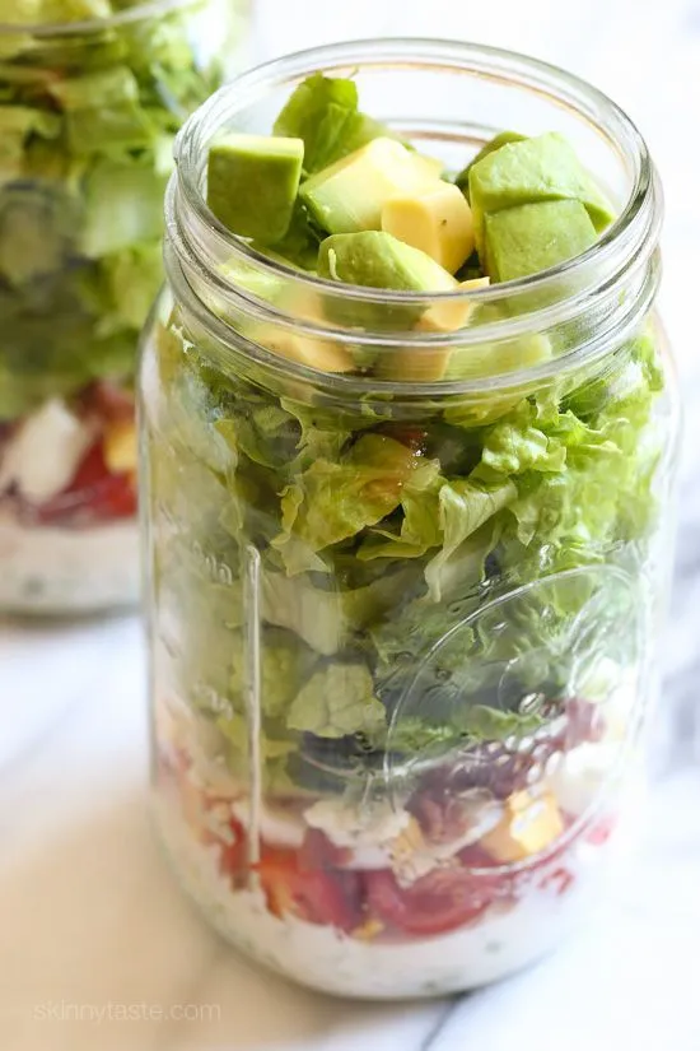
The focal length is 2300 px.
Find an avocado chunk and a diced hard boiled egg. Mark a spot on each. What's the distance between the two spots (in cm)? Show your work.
Avocado chunk: at (533, 180), depth: about 41.2 cm
Diced hard boiled egg: at (360, 829), depth: about 44.1 cm
Offset across the image: about 12.4 cm
Depth offset = 44.1 - 41.2 = 2.9 cm
Total distance = sqrt(offset across the image^2 + depth offset^2) = sqrt(12.4^2 + 2.9^2) = 12.7 cm
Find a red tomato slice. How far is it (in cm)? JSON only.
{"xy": [430, 900], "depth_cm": 45.1}
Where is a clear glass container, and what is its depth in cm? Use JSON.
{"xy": [409, 559], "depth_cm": 40.5}
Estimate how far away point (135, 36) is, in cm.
50.0
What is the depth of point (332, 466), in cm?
40.2
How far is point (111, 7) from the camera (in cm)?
49.9
